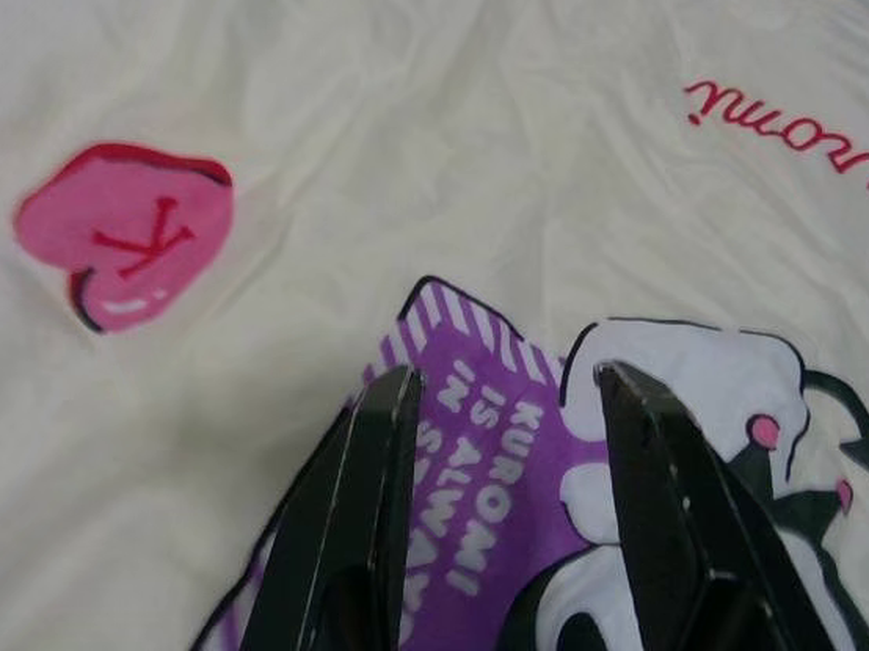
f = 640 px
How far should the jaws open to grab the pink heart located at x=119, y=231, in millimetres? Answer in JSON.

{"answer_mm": 52}

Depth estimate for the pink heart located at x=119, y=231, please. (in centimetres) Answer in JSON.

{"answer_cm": 17.0}

